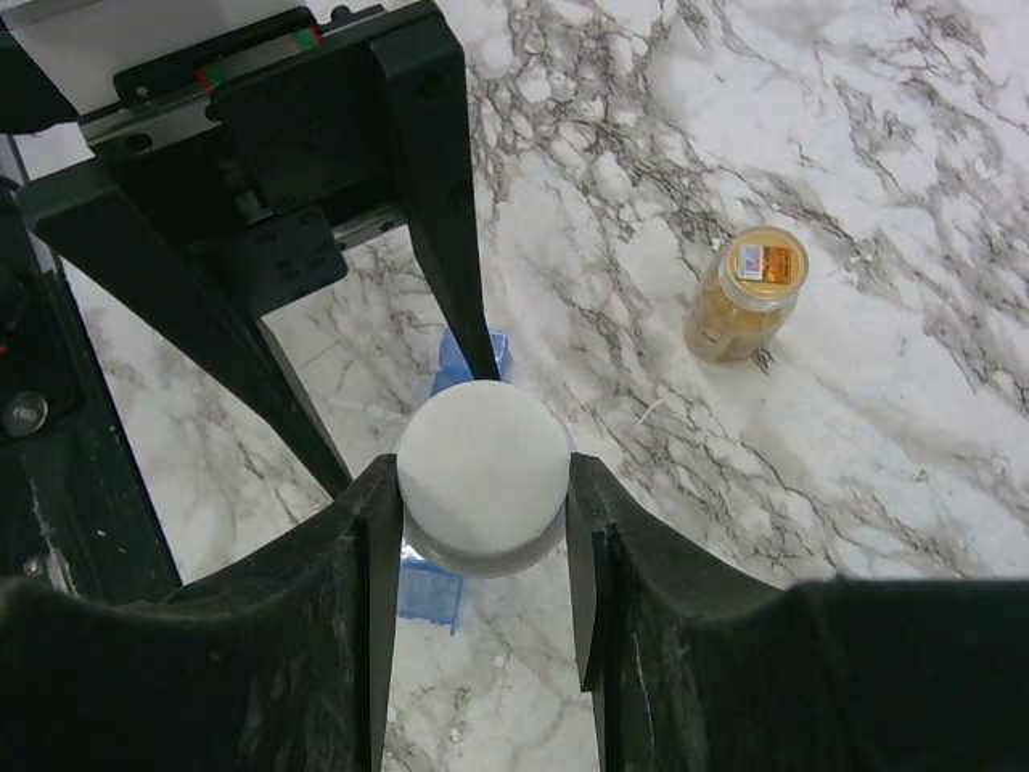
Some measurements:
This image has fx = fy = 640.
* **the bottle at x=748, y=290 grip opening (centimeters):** 4.6
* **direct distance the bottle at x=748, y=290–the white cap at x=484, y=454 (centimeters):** 20.8
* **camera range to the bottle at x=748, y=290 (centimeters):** 30.0
